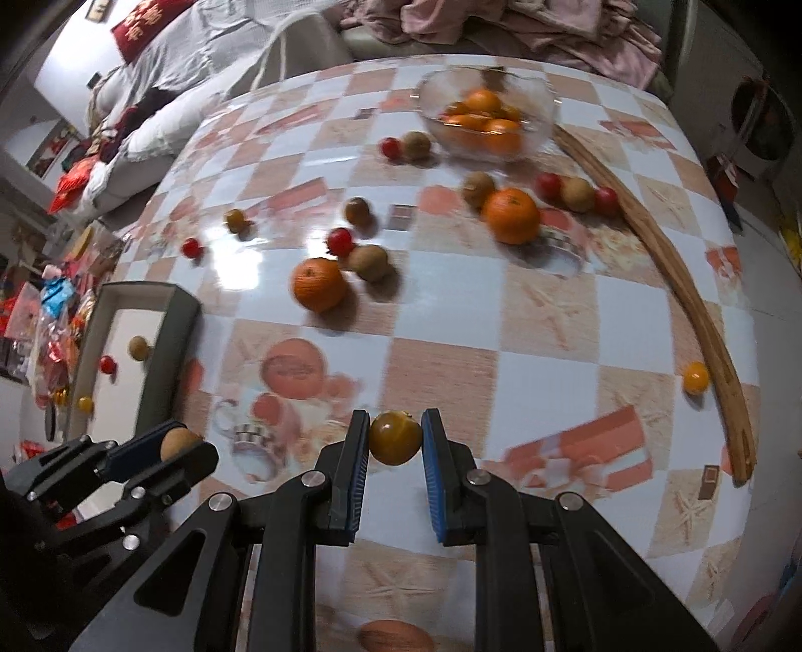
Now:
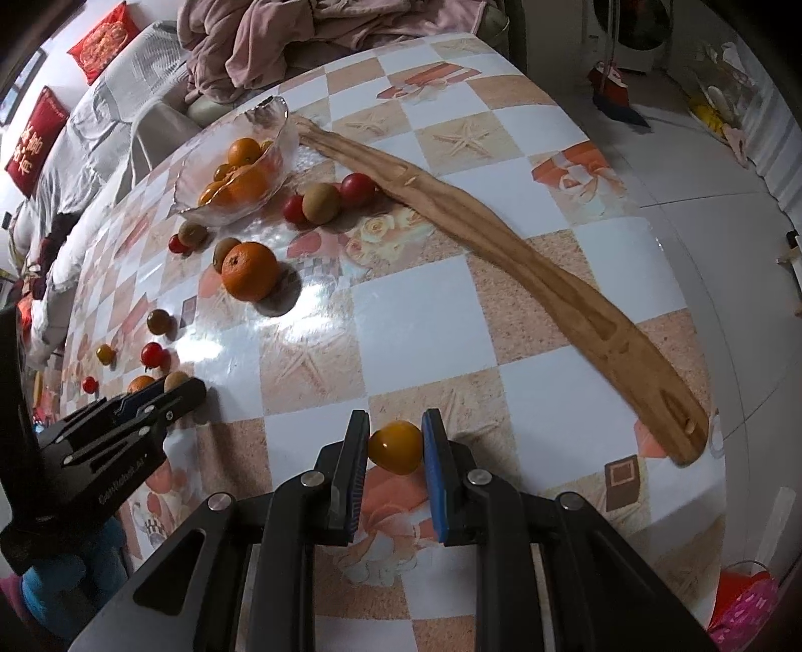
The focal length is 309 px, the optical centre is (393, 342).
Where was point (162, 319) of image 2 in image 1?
[364, 210]
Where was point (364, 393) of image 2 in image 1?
[597, 361]
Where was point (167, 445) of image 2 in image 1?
[331, 345]
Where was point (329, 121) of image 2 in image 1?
[560, 121]
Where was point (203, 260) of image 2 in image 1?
[427, 176]
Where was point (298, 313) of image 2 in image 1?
[549, 274]
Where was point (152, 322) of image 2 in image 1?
[353, 207]
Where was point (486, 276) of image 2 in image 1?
[676, 312]
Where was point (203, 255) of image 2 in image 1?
[427, 172]
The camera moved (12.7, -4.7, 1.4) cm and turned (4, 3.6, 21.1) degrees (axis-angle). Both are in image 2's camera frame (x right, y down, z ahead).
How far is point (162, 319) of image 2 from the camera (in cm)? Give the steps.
In image 1: (364, 210)
Lens distortion: too large to triangulate
Depth by eye ≈ 20.2 cm
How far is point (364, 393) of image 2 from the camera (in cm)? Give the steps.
In image 1: (597, 361)
Lens distortion: too large to triangulate
Depth by eye ≈ 15.4 cm
